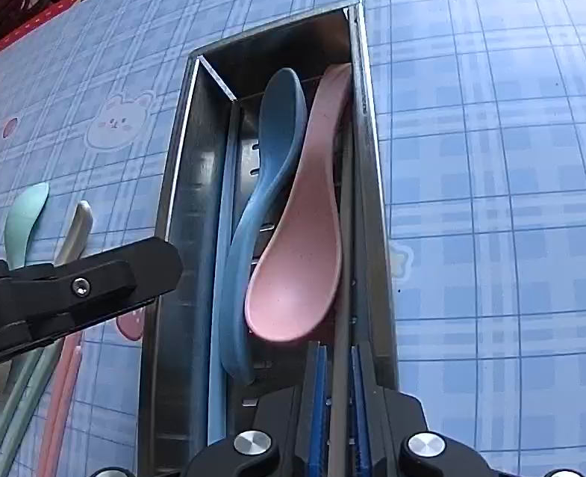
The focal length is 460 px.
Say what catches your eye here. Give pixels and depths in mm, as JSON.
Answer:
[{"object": "steel utensil tray", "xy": [189, 158], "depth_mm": 210}]

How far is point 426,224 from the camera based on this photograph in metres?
0.185

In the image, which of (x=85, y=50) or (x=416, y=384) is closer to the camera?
(x=416, y=384)

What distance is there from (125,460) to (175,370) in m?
0.072

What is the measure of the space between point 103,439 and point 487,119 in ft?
0.808

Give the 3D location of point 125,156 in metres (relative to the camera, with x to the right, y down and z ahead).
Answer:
(-0.111, -0.053, 0.286)

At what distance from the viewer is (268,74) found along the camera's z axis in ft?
0.774

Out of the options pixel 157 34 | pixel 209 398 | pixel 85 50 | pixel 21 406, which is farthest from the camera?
pixel 85 50

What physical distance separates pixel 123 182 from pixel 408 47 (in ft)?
0.617

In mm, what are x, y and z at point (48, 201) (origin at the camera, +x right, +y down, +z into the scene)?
(-182, -27, 308)

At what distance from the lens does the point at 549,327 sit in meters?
0.148

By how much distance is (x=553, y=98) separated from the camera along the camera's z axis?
0.182 meters

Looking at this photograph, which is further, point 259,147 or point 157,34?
point 157,34

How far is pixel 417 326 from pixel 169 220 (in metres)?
0.110

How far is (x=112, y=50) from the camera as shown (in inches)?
14.24

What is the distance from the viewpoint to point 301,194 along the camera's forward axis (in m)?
0.195

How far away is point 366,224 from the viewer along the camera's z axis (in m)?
0.149

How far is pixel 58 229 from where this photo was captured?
0.289 m
